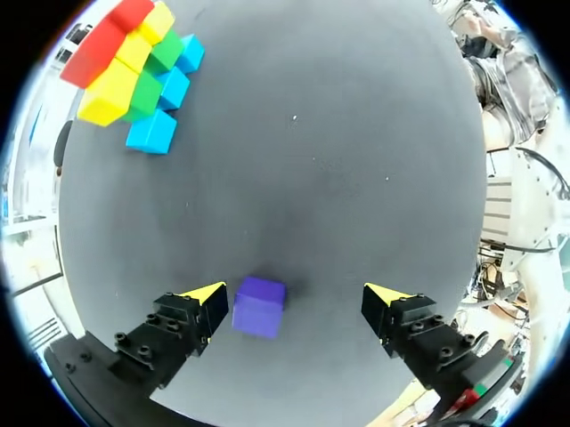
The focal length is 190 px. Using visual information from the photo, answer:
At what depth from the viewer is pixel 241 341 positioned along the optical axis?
0.138 metres

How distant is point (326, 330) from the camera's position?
13.5 cm

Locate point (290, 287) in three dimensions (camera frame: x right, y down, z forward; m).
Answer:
(-0.002, 0.052, 0.132)

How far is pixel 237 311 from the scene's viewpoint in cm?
10.4

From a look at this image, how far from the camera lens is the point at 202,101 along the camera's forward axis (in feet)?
0.397

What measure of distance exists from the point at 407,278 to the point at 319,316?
79 mm

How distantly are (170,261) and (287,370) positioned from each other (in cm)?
15.2

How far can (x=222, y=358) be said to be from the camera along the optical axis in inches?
5.56

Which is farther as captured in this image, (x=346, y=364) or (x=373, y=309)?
(x=346, y=364)

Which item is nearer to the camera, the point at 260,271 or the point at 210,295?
the point at 210,295

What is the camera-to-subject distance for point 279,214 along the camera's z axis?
127mm

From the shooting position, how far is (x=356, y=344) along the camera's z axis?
0.449 feet

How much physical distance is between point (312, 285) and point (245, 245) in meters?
0.056

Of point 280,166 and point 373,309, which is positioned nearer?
point 373,309

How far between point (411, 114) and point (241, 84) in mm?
143

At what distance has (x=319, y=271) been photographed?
13.0 cm

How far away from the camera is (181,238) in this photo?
0.130 meters

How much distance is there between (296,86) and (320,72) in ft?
0.085

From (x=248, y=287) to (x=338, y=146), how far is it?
0.376ft

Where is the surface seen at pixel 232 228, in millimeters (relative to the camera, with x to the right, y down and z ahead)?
(-44, 8, 129)

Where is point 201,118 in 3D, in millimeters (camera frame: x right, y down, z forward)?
(-74, -79, 122)
